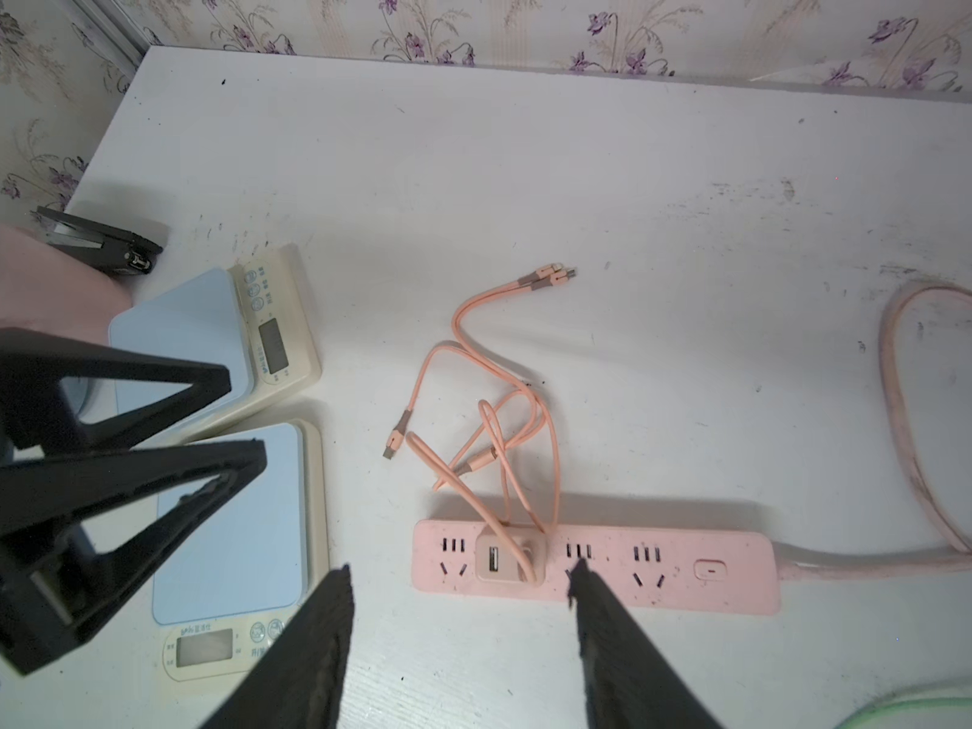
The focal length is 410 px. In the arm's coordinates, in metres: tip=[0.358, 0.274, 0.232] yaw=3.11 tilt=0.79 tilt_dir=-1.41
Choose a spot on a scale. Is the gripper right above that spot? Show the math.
Scale: at (231, 320)
Where the gripper would land: (509, 536)
Offset right in the picture ≈ -0.238 m
Offset up in the picture ≈ 0.160 m
Picture right, in the arm's axes = (cos(yaw), sin(yaw)) = (cos(3.11), sin(3.11)) = (-1.000, 0.032)
Picture up, in the arm's axes = (-sin(yaw), cos(yaw)) = (-0.032, -1.000)
Move = offset right * picture right + offset up * picture up = -0.238 * (-1.000, 0.032) + 0.160 * (-0.032, -1.000) = (0.233, -0.168) m
Target = tip + move = (0.358, 0.274) + (0.233, -0.168) = (0.591, 0.106) m
Length of the move = sqrt(0.233^2 + (-0.168)^2) = 0.287 m
Lined up (within 0.02 m)? 0.287 >= 0.02, so no
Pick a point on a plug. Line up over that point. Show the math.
Plug: at (499, 568)
Where the gripper would land: (509, 536)
Offset right in the picture ≈ -0.008 m
Offset up in the picture ≈ -0.018 m
Picture right, in the arm's axes = (cos(yaw), sin(yaw)) = (cos(3.11), sin(3.11)) = (-1.000, 0.032)
Picture up, in the arm's axes = (-sin(yaw), cos(yaw)) = (-0.032, -1.000)
Move = offset right * picture right + offset up * picture up = -0.008 * (-1.000, 0.032) + (-0.018) * (-0.032, -1.000) = (0.009, 0.018) m
Target = tip + move = (0.358, 0.274) + (0.009, 0.018) = (0.367, 0.292) m
Length of the move = sqrt(0.009^2 + 0.018^2) = 0.02012 m
Lined up already (within 0.02 m)? 0.02012 >= 0.02, so no
